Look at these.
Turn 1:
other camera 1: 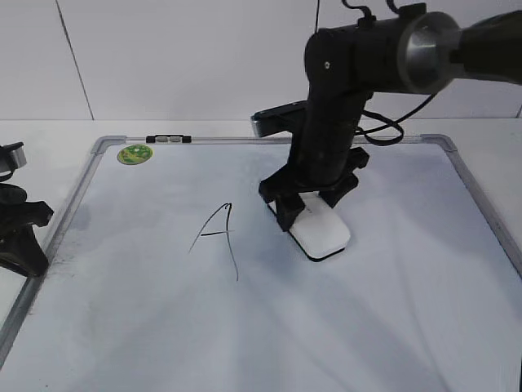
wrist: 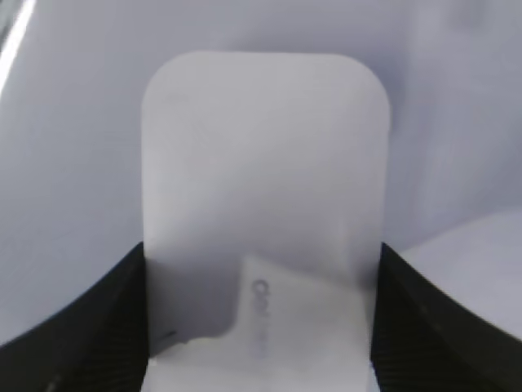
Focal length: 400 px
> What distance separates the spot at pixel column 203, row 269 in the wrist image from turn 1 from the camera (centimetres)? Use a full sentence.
The range from the camera to the spot at pixel column 203, row 269 in the wrist image from turn 1 is 10.3 cm.
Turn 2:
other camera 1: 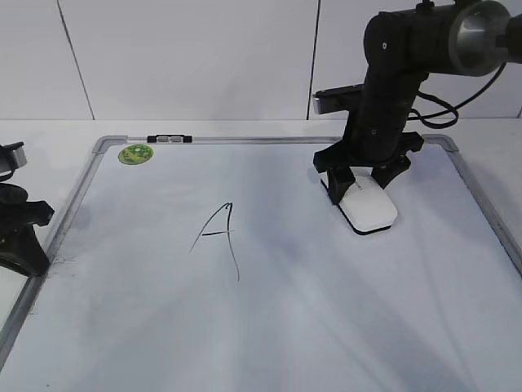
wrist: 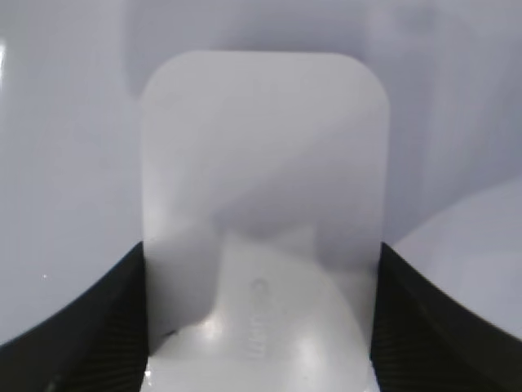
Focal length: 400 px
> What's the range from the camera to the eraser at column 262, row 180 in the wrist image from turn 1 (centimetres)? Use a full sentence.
The z-distance from the camera to the eraser at column 262, row 180 in the wrist image from turn 1 is 10.0 cm.
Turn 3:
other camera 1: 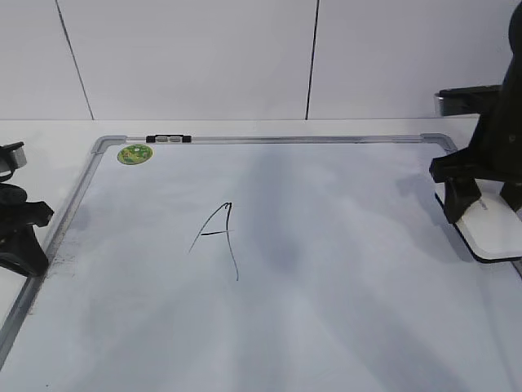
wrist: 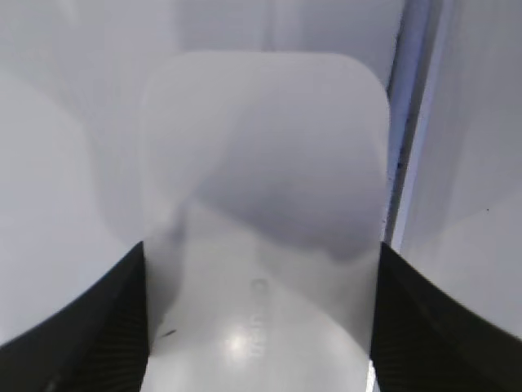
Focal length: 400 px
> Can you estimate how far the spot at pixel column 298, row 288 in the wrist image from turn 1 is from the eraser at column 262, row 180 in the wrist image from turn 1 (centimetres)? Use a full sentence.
The actual distance between the eraser at column 262, row 180 in the wrist image from turn 1 and the spot at pixel column 298, row 288 in the wrist image from turn 1 is close to 3.0 cm.
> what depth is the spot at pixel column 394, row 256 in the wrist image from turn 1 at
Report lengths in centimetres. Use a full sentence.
The depth of the spot at pixel column 394, row 256 in the wrist image from turn 1 is 10.4 cm.
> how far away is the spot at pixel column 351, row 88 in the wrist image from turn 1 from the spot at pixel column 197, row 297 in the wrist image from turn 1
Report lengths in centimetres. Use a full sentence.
Taking depth into account, the spot at pixel column 197, row 297 in the wrist image from turn 1 and the spot at pixel column 351, row 88 in the wrist image from turn 1 are 6.6 cm apart.
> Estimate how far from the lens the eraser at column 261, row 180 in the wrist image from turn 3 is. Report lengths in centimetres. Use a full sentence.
The scene depth at the eraser at column 261, row 180 in the wrist image from turn 3 is 10.0 cm.
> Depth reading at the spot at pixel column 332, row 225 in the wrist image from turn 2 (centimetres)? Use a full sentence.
Seen from the camera, the spot at pixel column 332, row 225 in the wrist image from turn 2 lies at a depth of 10.3 cm.
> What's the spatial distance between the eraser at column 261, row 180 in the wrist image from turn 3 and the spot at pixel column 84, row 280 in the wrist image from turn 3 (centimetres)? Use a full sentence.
Measured point to point, the eraser at column 261, row 180 in the wrist image from turn 3 and the spot at pixel column 84, row 280 in the wrist image from turn 3 are 12.8 cm apart.
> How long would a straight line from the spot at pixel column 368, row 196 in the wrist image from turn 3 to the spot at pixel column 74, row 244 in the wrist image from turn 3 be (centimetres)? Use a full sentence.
From the spot at pixel column 368, row 196 in the wrist image from turn 3 to the spot at pixel column 74, row 244 in the wrist image from turn 3 it is 13.8 cm.
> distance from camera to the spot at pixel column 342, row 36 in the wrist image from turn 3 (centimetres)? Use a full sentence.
The scene depth at the spot at pixel column 342, row 36 in the wrist image from turn 3 is 16.2 cm.
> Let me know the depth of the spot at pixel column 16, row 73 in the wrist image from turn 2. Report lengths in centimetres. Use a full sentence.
The estimated depth of the spot at pixel column 16, row 73 in the wrist image from turn 2 from the camera is 12.5 cm.
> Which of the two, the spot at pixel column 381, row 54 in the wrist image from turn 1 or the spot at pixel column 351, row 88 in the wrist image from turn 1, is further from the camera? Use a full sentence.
Of the spot at pixel column 381, row 54 in the wrist image from turn 1 and the spot at pixel column 351, row 88 in the wrist image from turn 1, the more remote from the camera is the spot at pixel column 381, row 54 in the wrist image from turn 1.
